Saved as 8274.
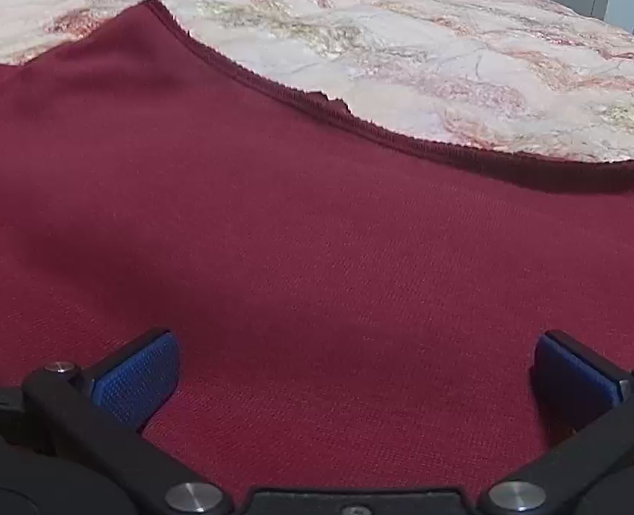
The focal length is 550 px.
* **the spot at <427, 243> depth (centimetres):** 19.0
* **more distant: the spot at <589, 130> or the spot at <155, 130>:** spot at <589, 130>
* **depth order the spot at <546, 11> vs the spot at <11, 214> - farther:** spot at <546, 11>
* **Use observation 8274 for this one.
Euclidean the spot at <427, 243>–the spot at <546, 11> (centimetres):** 129.1
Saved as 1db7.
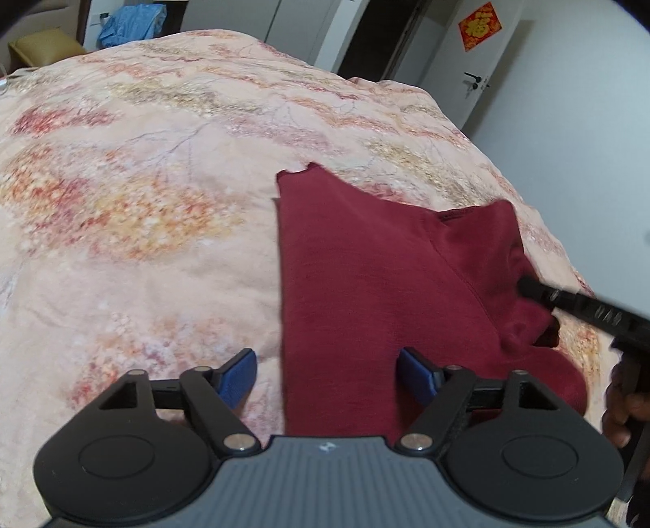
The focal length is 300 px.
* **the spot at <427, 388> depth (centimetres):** 10.6
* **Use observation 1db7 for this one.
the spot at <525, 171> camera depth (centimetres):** 166.8
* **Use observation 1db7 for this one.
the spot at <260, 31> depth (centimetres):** 186.7
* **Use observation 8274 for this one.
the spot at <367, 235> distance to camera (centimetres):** 19.3
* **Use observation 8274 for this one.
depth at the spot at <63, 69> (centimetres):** 26.6
